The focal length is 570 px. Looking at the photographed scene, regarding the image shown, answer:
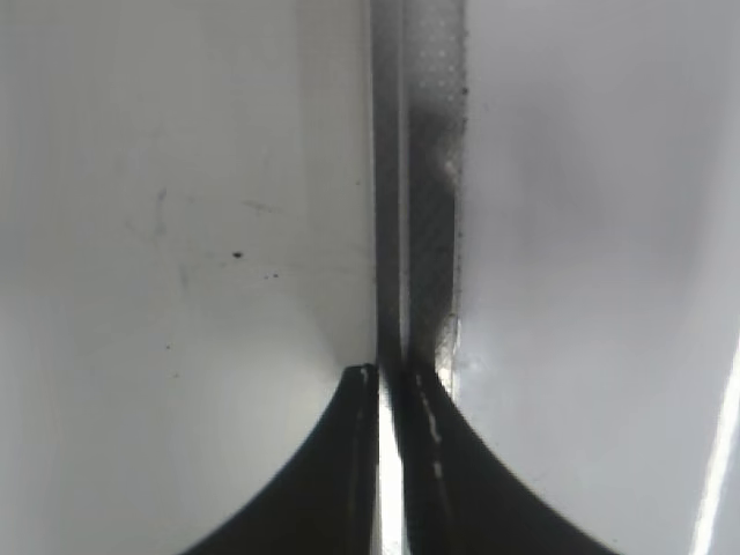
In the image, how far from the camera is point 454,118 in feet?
0.340

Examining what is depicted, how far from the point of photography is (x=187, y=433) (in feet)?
0.435

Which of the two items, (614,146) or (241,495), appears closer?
(614,146)

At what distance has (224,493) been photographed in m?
0.139

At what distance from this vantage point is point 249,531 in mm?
65

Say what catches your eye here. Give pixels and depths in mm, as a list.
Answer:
- grey frame strip (419,175): 107 mm

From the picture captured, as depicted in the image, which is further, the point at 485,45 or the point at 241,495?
the point at 241,495

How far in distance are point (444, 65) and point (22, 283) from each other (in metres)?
0.093

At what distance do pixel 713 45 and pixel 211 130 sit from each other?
0.092m

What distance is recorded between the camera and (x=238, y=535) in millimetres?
64

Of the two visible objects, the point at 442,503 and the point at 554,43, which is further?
the point at 554,43

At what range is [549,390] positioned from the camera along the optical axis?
123 millimetres

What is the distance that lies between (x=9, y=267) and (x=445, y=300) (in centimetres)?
8.8

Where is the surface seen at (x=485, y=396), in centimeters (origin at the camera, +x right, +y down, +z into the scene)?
(2.5, 3.0, 12.4)

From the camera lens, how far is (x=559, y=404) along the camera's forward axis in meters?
0.125

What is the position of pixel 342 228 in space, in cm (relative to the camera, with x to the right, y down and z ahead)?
(-0.5, -0.6, 11.3)

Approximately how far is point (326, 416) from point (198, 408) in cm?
4.8

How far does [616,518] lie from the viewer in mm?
137
